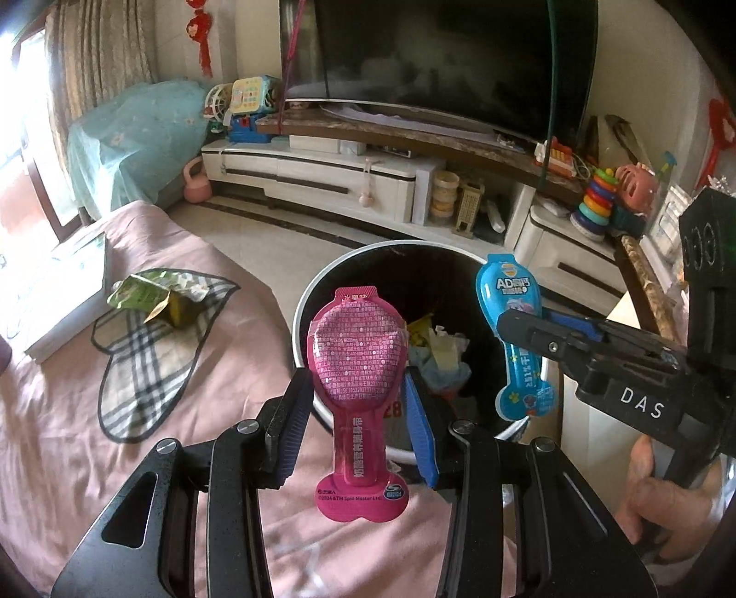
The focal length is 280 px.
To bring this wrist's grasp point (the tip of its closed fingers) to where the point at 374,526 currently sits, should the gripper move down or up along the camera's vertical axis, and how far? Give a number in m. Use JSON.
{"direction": "down", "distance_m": 0.097}

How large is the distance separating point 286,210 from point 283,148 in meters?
0.305

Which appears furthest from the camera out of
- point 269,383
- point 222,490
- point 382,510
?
point 269,383

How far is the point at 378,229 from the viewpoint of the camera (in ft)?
3.588

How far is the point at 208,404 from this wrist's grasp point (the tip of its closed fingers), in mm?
125

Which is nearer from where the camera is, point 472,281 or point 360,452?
point 360,452

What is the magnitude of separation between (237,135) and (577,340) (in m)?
1.496

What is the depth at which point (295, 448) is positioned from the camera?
8.4 centimetres

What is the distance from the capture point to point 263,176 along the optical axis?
3.762 feet

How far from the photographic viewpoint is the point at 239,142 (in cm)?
115.3

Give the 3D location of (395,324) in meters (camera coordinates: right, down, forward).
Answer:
(0.018, 0.009, 0.120)

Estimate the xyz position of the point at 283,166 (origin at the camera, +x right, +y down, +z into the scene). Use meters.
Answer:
(-0.292, -0.562, 1.056)

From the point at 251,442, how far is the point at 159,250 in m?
0.347

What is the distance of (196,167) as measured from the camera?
125.6cm

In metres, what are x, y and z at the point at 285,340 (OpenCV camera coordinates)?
(-0.058, 0.033, 0.236)

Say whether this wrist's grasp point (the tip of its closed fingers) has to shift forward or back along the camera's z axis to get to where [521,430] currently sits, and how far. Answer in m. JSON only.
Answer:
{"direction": "forward", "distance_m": 0.027}

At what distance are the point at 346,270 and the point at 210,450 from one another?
20.1 centimetres

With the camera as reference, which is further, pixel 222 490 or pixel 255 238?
pixel 255 238

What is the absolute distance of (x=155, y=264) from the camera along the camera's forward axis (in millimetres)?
278

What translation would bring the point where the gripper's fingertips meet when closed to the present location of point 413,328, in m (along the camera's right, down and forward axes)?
(0.066, -0.006, 0.180)

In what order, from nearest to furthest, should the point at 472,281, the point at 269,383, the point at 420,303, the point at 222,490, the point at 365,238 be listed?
1. the point at 222,490
2. the point at 269,383
3. the point at 472,281
4. the point at 420,303
5. the point at 365,238

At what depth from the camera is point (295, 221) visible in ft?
3.963

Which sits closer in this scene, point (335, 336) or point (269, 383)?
point (335, 336)

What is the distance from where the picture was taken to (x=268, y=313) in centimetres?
25.8

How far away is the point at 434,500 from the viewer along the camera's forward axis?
14.2cm

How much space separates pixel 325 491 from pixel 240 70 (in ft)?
6.101

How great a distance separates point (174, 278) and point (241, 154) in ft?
3.715
